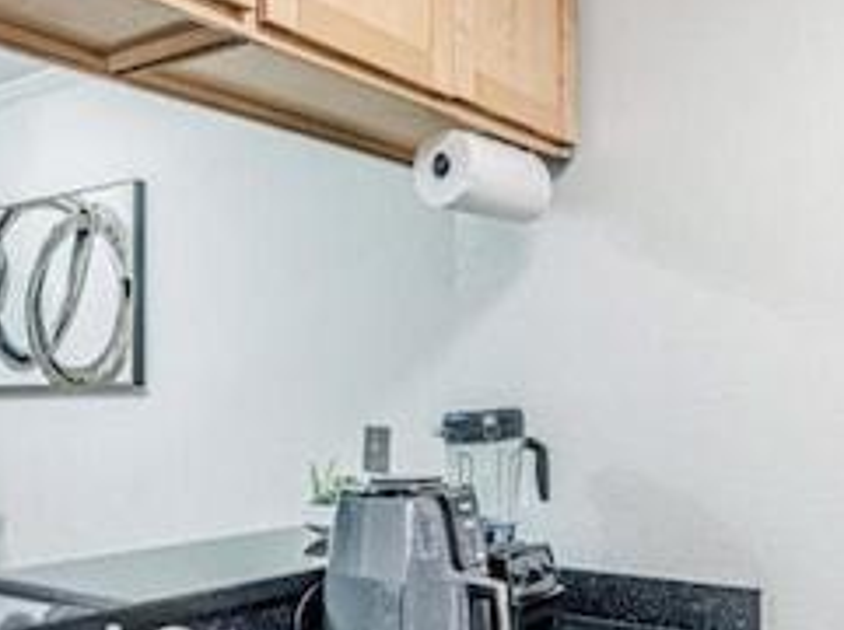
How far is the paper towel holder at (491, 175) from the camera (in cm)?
185.2
